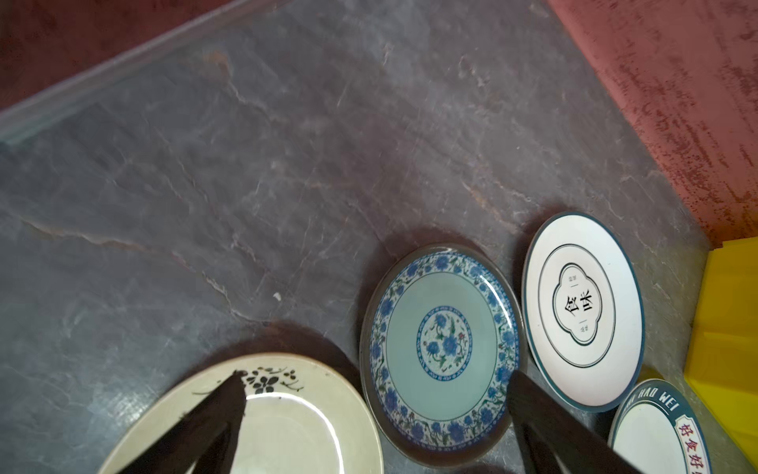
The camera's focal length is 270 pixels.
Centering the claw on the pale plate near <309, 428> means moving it 0.043 m left and 0.094 m down.
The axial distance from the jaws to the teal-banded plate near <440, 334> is 0.101 m.
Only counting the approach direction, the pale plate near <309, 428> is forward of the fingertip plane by 0.038 m.
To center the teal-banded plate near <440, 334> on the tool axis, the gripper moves 0.054 m right and 0.083 m down.
